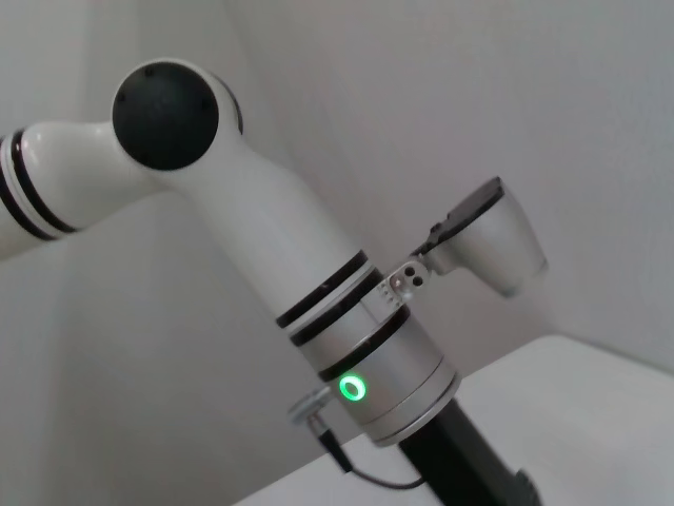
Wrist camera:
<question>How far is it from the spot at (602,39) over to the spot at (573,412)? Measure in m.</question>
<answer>0.356 meters</answer>
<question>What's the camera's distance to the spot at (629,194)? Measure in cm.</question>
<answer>58.9 centimeters</answer>
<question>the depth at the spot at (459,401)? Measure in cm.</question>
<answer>75.7 centimeters</answer>
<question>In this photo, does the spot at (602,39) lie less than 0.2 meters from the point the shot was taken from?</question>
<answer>No</answer>
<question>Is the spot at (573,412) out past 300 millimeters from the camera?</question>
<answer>Yes</answer>
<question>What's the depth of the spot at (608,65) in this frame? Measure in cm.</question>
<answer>54.4 centimeters</answer>
